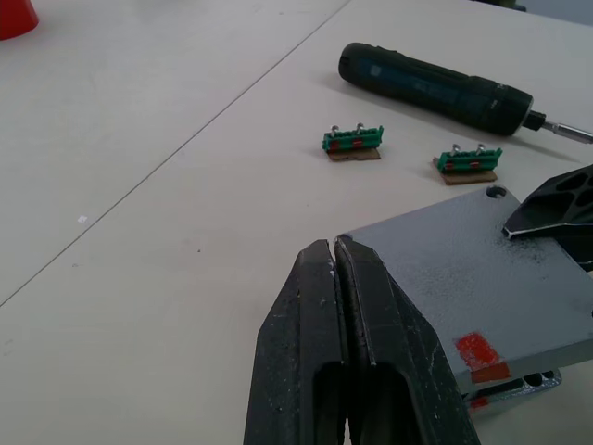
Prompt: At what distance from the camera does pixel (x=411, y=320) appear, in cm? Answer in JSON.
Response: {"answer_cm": 6.6}

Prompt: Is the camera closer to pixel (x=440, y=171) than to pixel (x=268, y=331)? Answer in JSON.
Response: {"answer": false}

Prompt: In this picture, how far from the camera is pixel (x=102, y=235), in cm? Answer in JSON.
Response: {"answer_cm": 24.2}

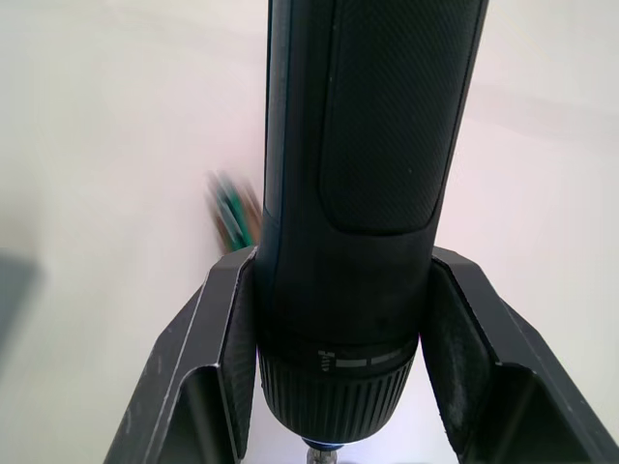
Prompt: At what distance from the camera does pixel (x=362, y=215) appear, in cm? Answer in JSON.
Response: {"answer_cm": 6.4}

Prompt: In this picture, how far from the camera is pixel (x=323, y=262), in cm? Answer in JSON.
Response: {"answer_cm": 6.9}

